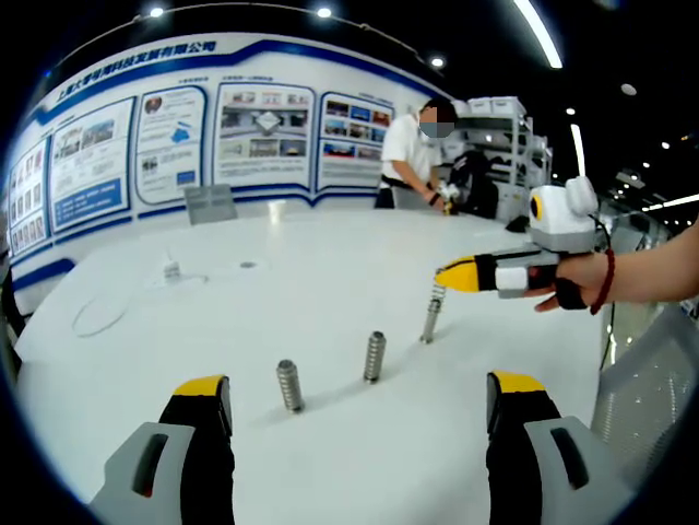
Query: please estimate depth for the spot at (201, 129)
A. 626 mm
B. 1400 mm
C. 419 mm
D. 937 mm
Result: B
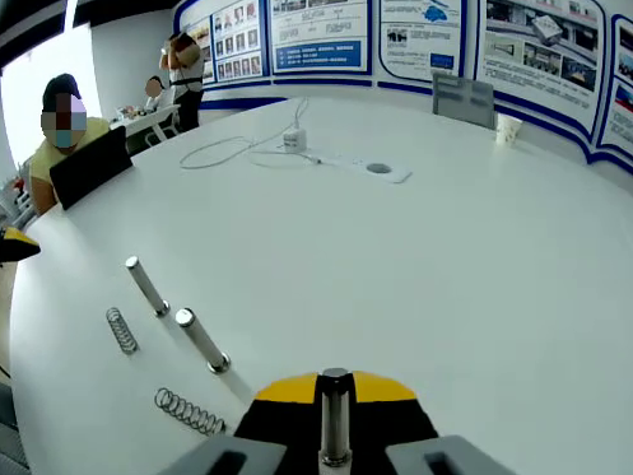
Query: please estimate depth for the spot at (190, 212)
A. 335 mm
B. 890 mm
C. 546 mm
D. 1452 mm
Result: A
